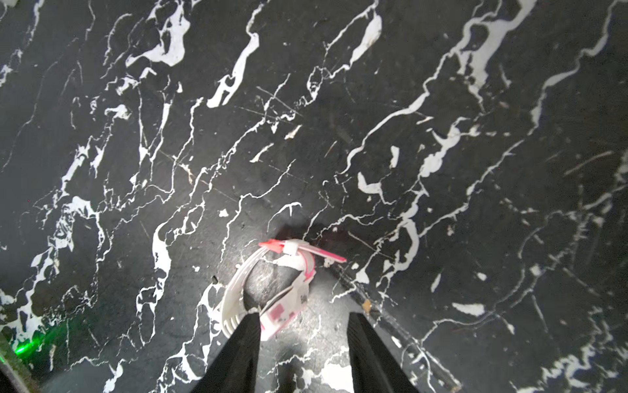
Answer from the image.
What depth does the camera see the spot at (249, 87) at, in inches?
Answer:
roughly 5.5 inches
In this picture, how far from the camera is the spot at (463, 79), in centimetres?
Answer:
roughly 11.6 centimetres
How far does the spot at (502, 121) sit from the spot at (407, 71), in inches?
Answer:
roughly 2.1 inches
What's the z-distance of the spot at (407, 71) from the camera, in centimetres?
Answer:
roughly 12.1 centimetres
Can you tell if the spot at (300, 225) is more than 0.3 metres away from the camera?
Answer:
no
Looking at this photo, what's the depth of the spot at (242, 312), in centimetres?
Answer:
roughly 14.7 centimetres
